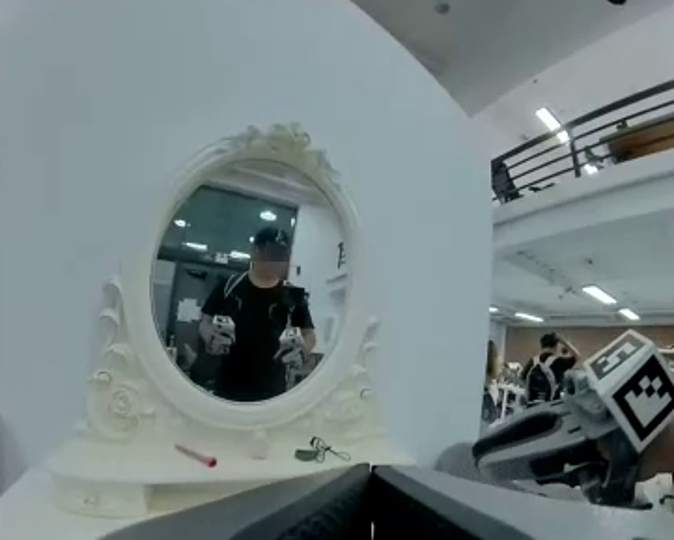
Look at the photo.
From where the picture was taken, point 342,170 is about 75.7 centimetres away.
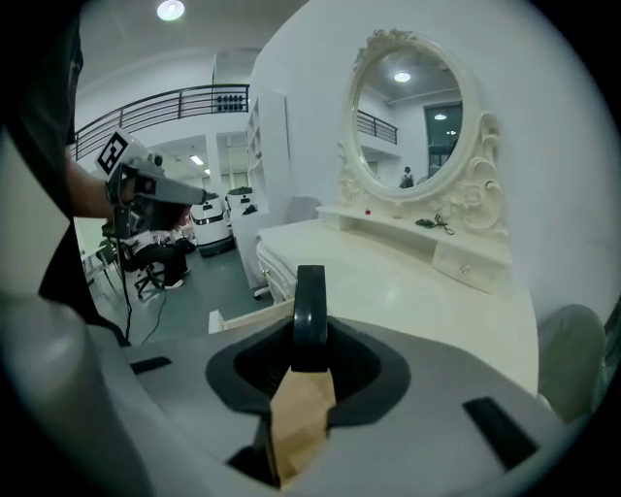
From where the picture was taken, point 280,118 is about 106.0 centimetres away.
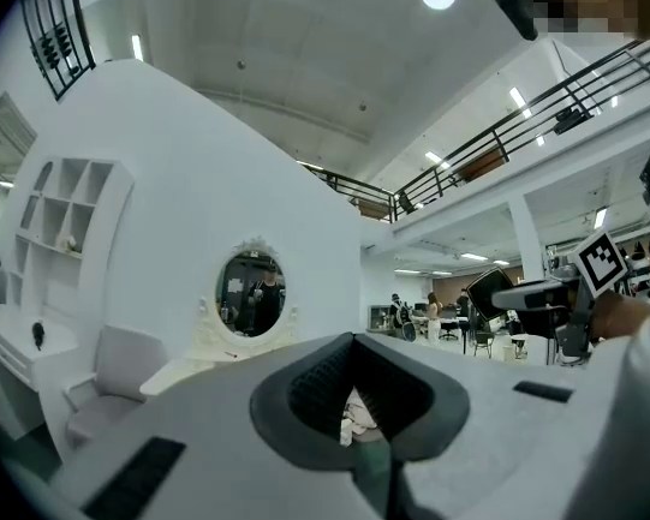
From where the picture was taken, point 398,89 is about 290.3 centimetres away.
